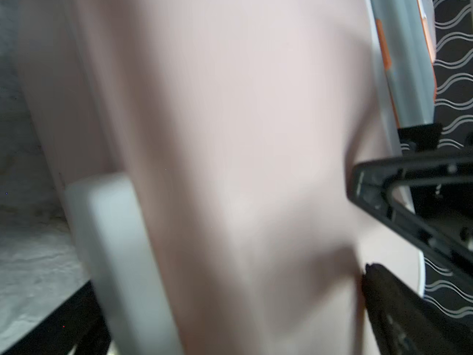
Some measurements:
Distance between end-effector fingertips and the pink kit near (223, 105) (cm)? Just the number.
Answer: 7.0
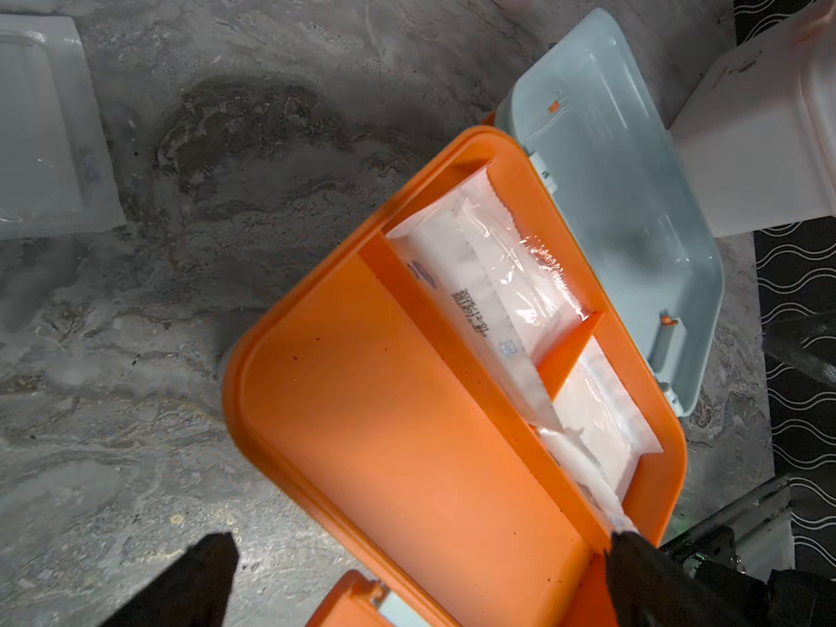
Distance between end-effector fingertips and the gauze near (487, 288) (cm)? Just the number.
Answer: 9.2
